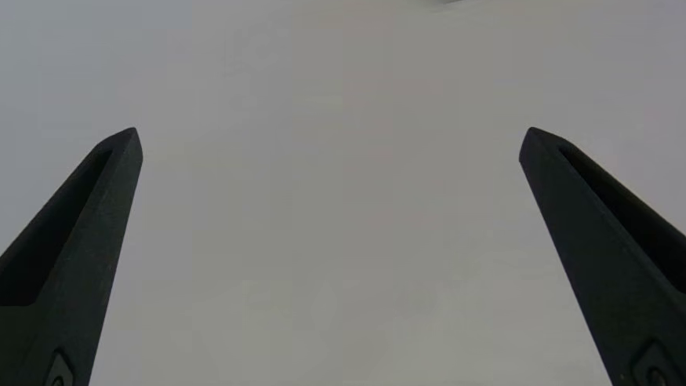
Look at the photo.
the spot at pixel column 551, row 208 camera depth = 11 cm
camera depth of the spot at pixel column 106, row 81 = 33 cm
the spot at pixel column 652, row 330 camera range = 8 cm
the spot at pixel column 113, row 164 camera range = 10 cm
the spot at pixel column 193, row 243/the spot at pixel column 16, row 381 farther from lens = The spot at pixel column 193, row 243
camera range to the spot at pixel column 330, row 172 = 26 cm
